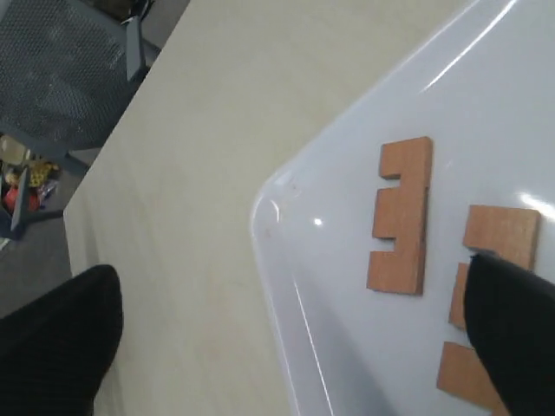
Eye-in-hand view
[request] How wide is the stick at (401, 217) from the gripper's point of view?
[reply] That'd be about 1.0 inches.
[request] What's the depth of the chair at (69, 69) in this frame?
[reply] I'd say 35.4 inches.
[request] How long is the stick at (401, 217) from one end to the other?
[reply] Roughly 3.0 inches.
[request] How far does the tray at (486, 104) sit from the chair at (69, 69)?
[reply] Around 35.6 inches.
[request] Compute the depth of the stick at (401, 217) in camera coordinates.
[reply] The depth is 8.0 inches.
